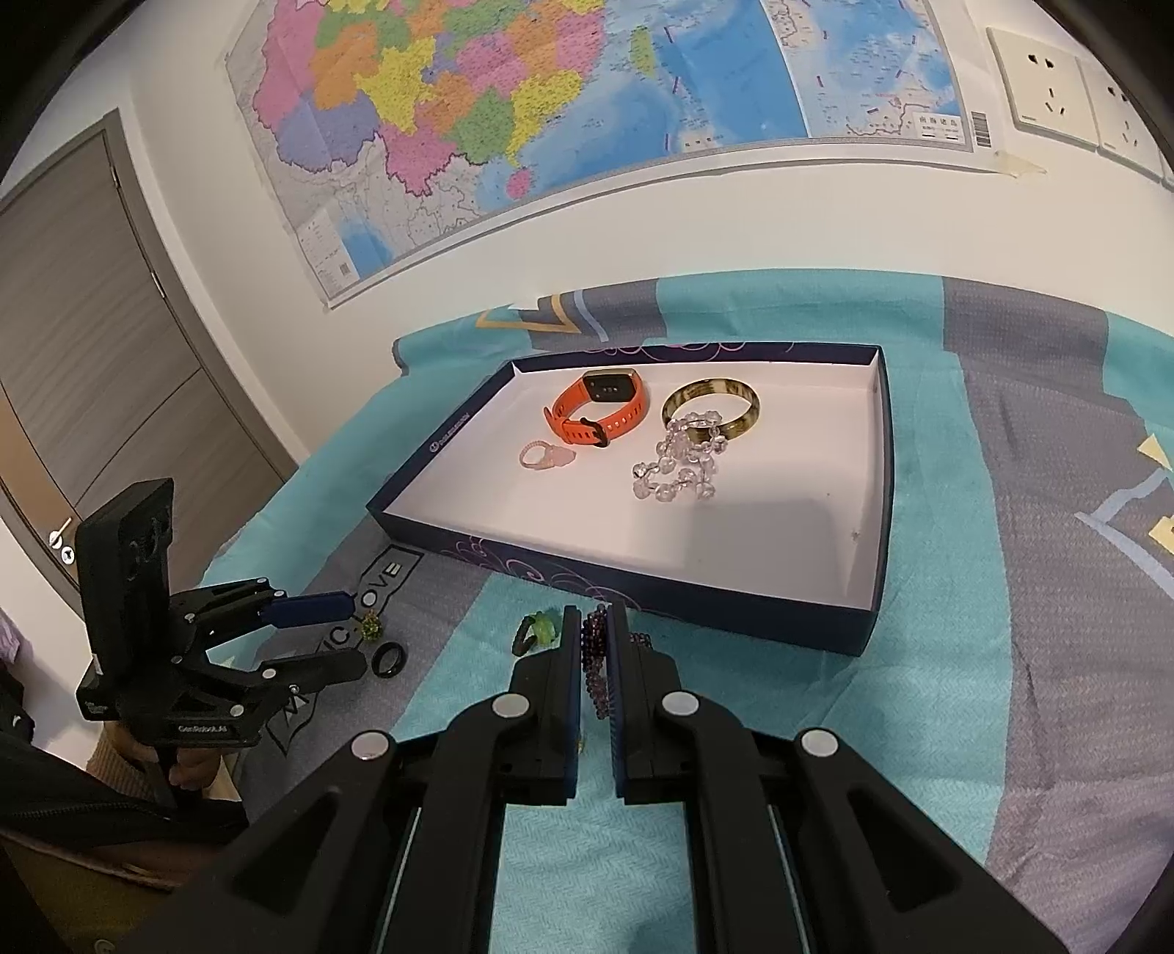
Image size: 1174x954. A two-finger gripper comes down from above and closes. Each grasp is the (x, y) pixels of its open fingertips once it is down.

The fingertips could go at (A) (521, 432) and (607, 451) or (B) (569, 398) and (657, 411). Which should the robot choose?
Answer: B

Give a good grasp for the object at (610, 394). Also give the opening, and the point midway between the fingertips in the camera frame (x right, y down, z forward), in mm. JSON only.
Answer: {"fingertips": [[539, 437], [659, 390]], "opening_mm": 90, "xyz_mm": [6, -65, 306]}

